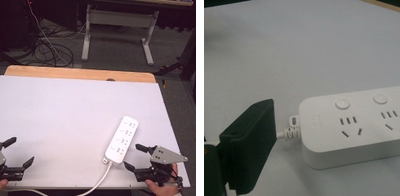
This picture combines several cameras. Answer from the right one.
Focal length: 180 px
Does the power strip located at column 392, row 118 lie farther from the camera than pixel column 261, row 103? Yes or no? Yes
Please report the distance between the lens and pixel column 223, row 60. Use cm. Depth: 31.6 centimeters.
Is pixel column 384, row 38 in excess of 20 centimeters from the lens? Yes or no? Yes
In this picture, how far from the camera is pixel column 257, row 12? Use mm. Pixel column 257, row 12 sits about 489 millimeters away.
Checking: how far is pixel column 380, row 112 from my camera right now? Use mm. Roughly 170 millimeters.
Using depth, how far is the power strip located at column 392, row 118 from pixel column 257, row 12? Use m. I get 0.458 meters.
